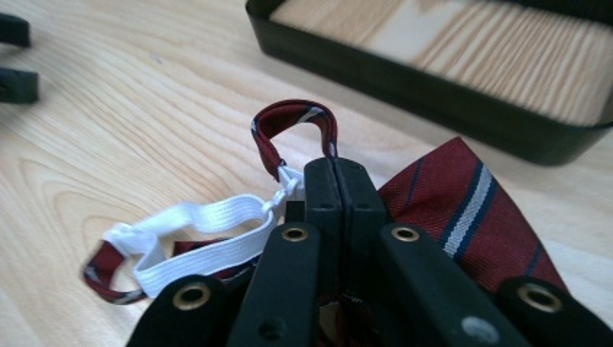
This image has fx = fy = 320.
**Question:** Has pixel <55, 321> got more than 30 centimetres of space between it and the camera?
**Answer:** No

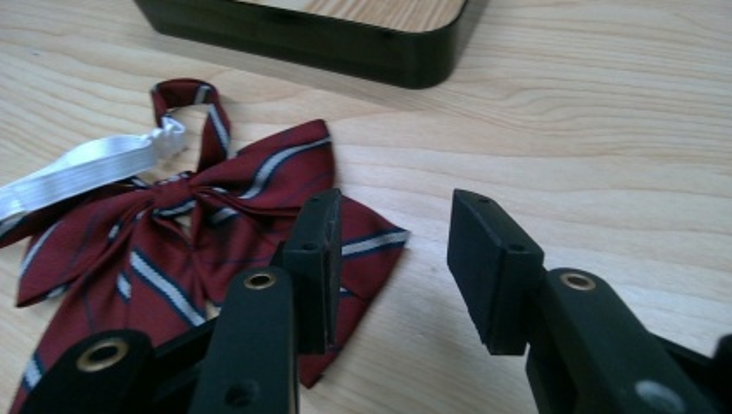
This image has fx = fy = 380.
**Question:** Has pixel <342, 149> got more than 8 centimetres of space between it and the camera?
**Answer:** Yes

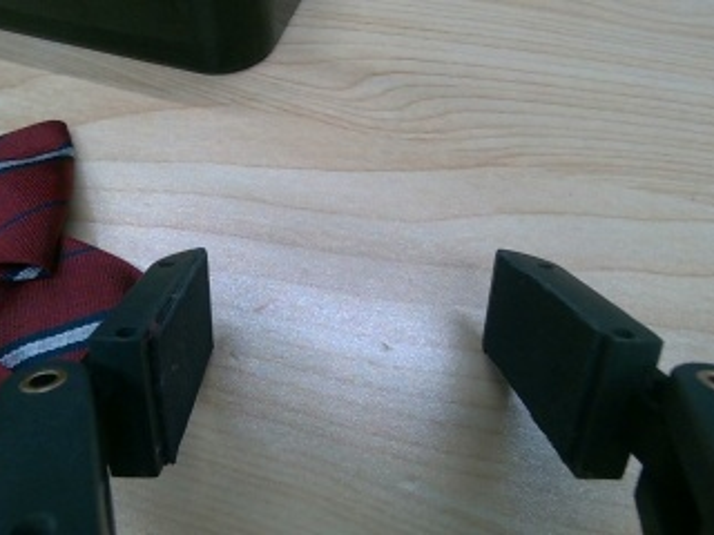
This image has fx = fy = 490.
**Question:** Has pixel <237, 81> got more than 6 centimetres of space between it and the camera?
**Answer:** Yes

